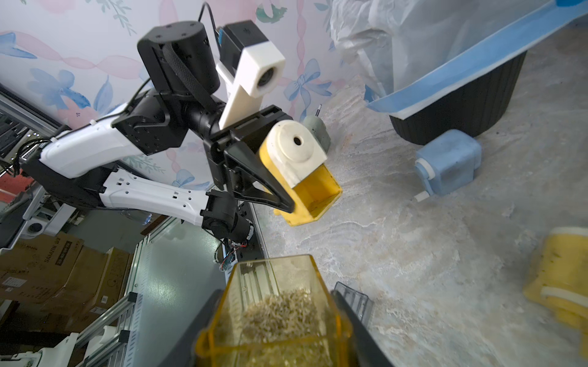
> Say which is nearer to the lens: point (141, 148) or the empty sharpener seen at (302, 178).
the empty sharpener seen at (302, 178)
